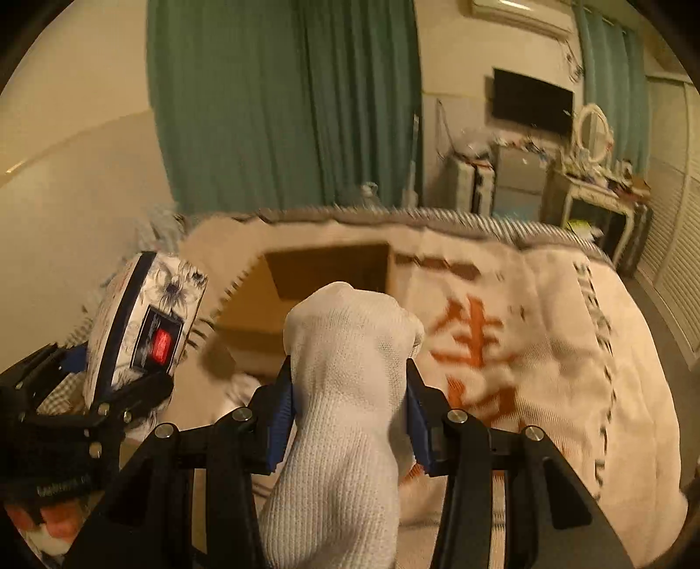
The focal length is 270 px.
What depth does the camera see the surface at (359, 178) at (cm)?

222.8

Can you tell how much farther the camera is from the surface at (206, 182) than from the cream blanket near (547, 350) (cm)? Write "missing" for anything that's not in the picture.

78.1

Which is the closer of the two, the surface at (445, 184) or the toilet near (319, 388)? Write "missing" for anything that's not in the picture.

missing

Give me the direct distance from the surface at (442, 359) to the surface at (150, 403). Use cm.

35.2

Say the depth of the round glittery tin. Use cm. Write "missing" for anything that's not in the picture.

missing

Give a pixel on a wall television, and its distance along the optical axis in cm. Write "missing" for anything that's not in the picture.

(531, 107), 132.2 centimetres

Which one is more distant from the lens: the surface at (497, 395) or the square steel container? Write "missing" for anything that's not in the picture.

missing

